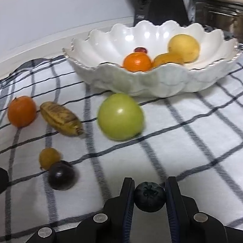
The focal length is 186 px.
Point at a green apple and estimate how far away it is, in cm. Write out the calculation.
Pixel: (120, 116)
Edge pixels: (109, 95), (130, 139)
Apparent span = sqrt((130 - 109)**2 + (139 - 95)**2) = 49 px
Actual span ~ 4.9 cm
Distance from the camera = focal length * actual span / apparent span = 186 * 4.9 / 49 = 18.6 cm
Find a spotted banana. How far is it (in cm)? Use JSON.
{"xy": [61, 118], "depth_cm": 19.2}
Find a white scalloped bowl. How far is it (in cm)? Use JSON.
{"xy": [116, 74], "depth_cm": 18.8}
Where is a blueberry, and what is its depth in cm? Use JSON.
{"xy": [149, 195], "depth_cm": 10.3}
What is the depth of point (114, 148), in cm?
19.0
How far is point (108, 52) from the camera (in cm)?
35.1
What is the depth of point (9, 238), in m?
0.112
